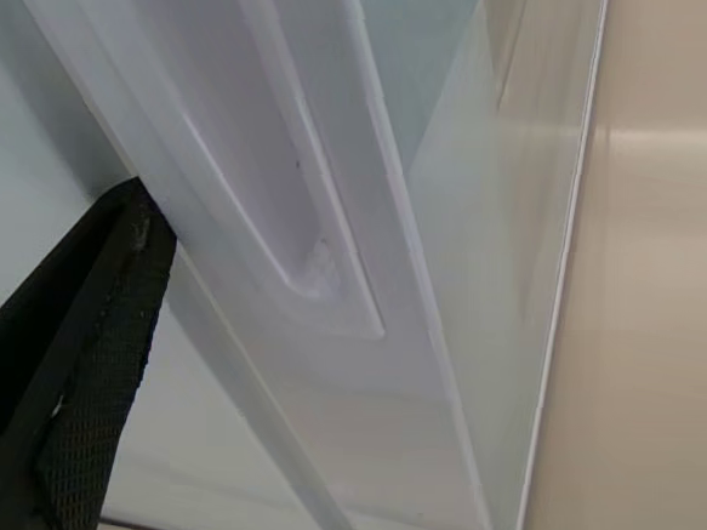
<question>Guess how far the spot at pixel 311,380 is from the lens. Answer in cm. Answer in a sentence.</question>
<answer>Along the camera's viewing axis, the spot at pixel 311,380 is 14.2 centimeters out.</answer>
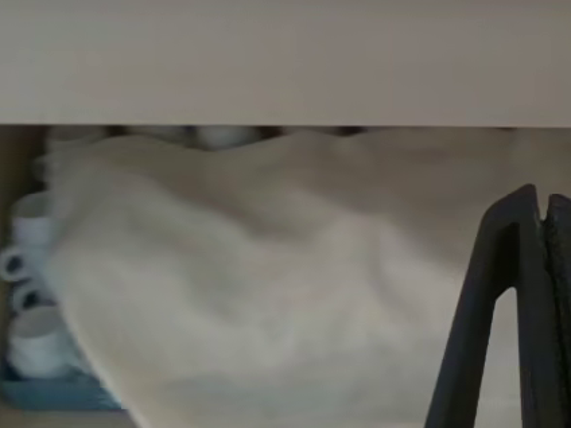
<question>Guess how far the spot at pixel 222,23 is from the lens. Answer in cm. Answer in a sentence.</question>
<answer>Along the camera's viewing axis, the spot at pixel 222,23 is 56.0 centimeters out.</answer>
